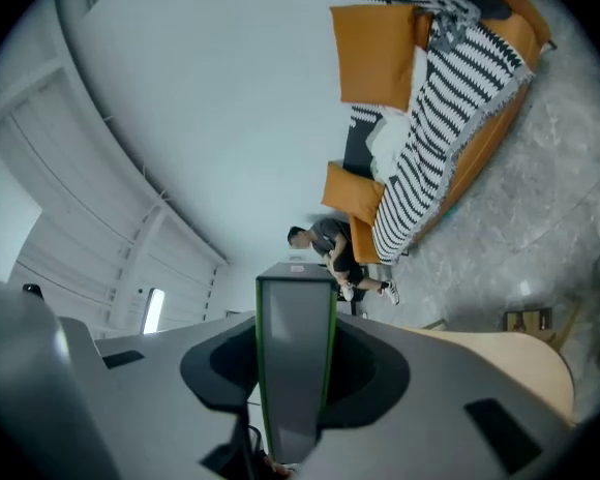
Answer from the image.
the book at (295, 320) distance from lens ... 7 cm.
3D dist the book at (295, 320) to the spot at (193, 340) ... 5 cm.
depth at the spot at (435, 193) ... 59 cm.
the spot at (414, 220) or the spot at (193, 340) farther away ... The spot at (414, 220).
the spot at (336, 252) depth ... 151 cm.
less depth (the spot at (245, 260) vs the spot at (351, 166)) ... The spot at (351, 166).
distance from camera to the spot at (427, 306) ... 100 cm.
